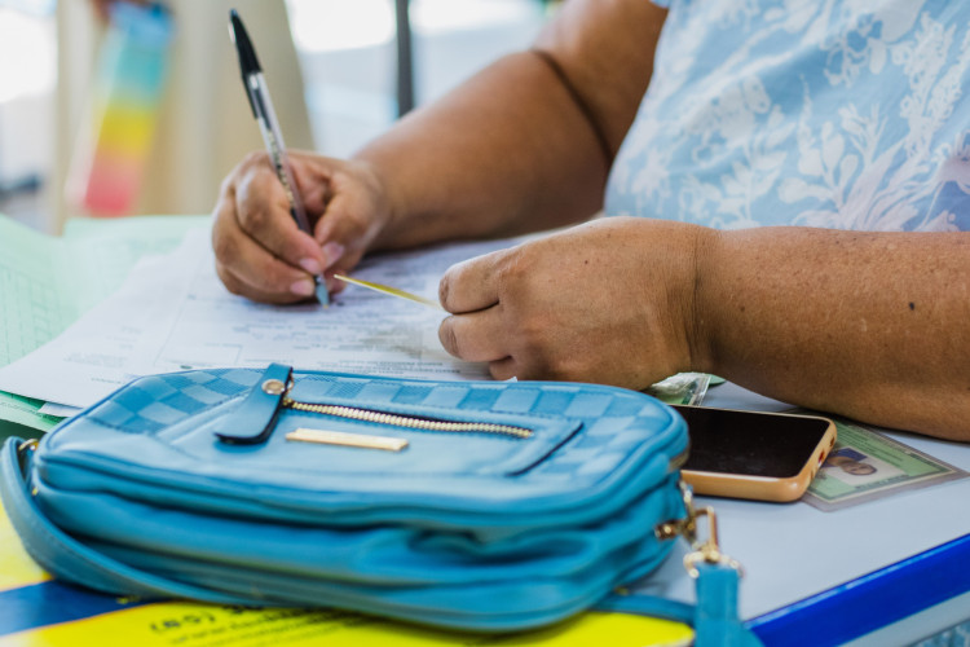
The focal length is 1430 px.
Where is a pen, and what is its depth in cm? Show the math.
Pixel: (270, 128)
Endpoints: (232, 9), (327, 304)
Apparent size = sqrt((327 - 232)^2 + (304 - 9)^2) = 310 px
Actual size ≈ 14.5 cm
Depth = focal length * actual size / apparent size = 1430 * 14.5 / 310 = 66.9 cm
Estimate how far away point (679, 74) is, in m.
0.727
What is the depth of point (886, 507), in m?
0.450
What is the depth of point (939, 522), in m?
0.442
